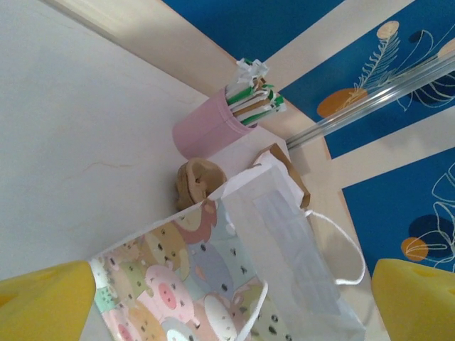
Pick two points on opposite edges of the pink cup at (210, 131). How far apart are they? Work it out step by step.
Physical size ≈ 9.5 cm
Endpoints: (194, 110), (222, 147)
Size in pixels = sqrt((222 - 194)^2 + (147 - 110)^2) = 46 px
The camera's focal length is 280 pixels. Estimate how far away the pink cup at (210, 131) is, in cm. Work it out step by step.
Distance from the camera = focal length * physical size / size in pixels = 280 * 9.5 / 46 = 57.8 cm
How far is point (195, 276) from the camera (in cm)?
23.8
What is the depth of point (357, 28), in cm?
66.2
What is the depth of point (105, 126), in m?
0.48
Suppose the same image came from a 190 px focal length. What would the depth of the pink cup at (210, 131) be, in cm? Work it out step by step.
Distance from the camera = focal length * physical size / size in pixels = 190 * 9.5 / 46 = 39.2 cm
